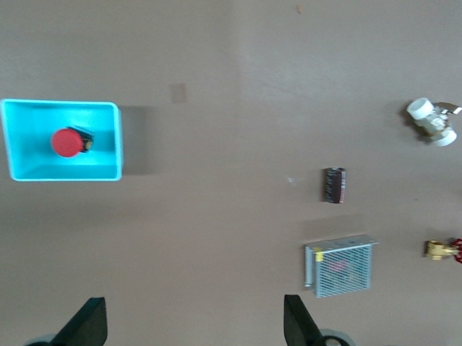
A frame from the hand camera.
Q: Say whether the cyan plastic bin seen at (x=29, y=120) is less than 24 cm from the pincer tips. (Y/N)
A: N.
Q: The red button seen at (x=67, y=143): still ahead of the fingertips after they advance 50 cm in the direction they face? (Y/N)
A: N.
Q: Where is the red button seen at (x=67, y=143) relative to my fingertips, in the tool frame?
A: Left by 18.6 cm, up by 10.2 cm and forward by 24.2 cm.
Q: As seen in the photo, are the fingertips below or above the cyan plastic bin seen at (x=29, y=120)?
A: Below.
